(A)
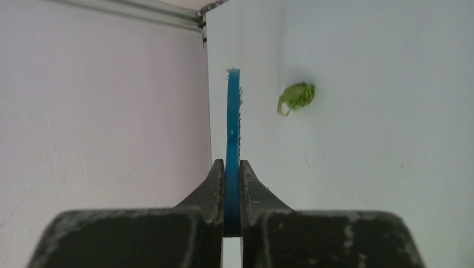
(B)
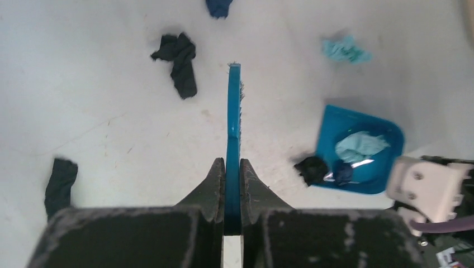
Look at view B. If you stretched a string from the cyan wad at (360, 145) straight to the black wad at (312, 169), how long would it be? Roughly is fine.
Approx. 80 millimetres.
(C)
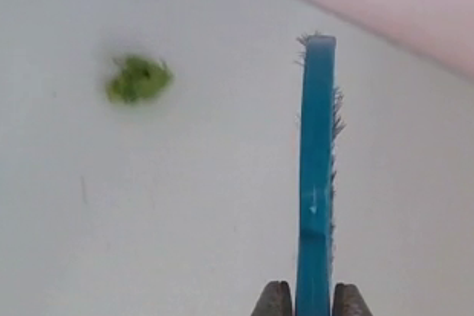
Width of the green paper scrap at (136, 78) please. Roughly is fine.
Approx. 45 millimetres.
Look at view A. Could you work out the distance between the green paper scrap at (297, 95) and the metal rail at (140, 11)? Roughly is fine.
Approx. 312 millimetres.
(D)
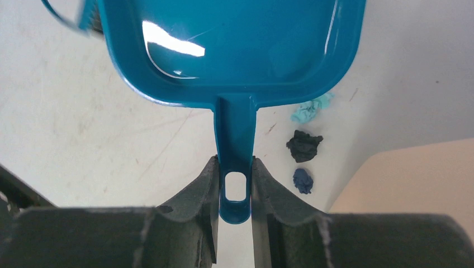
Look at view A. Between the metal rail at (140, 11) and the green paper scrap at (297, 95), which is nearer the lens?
The green paper scrap.
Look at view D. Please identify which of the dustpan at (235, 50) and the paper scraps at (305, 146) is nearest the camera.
The dustpan.
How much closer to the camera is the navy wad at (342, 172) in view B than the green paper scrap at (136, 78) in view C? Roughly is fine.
99 millimetres.
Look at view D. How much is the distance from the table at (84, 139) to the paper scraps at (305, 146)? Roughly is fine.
Approx. 316 millimetres.
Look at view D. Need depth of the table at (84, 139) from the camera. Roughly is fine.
Approx. 343 millimetres.
